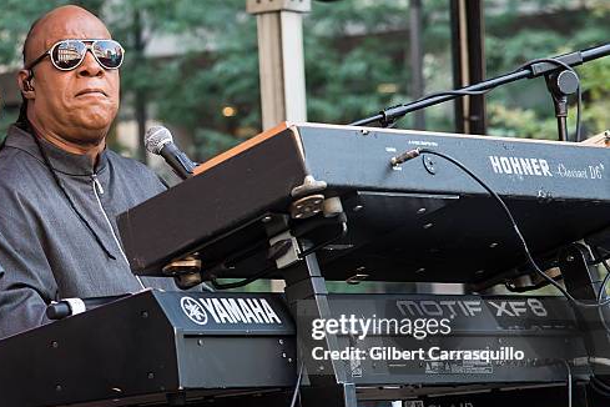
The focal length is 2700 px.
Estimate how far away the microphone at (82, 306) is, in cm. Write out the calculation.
Edge pixels: (47, 318), (129, 293)
Real size parallel to the image plane: about 16.4 cm
Size in the image = sqrt((129 - 47)^2 + (318 - 293)^2) = 86 px
Distance from the camera = focal length * real size / size in the image = 2700 * 16.4 / 86 = 514.9 cm
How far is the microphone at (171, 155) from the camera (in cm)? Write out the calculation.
Edge pixels: (147, 130), (193, 171)
Real size parallel to the image plane: about 13.9 cm
Size in the image = sqrt((193 - 147)^2 + (171 - 130)^2) = 62 px
Distance from the camera = focal length * real size / size in the image = 2700 * 13.9 / 62 = 605.3 cm
